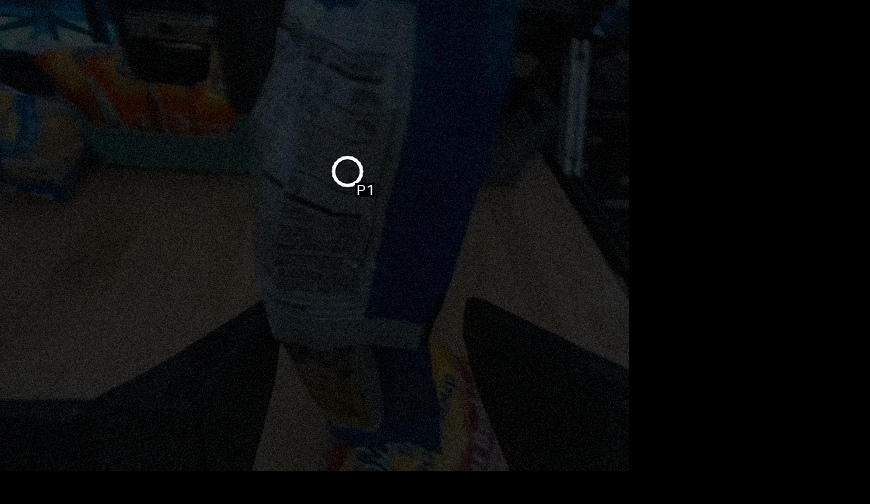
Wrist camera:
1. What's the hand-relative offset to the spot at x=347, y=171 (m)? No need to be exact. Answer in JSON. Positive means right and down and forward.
{"right_m": -0.01, "down_m": -0.04, "forward_m": -0.02}
